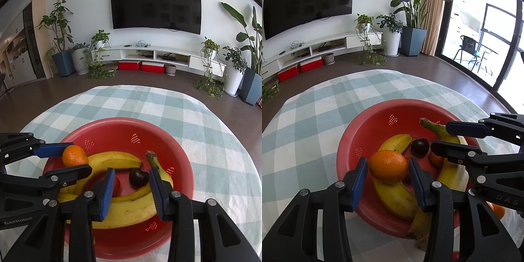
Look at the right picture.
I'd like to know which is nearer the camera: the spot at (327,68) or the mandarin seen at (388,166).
the mandarin seen at (388,166)
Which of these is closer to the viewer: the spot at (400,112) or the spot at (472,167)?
the spot at (472,167)
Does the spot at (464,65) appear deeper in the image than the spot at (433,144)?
yes
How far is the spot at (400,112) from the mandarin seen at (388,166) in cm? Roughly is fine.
12 cm
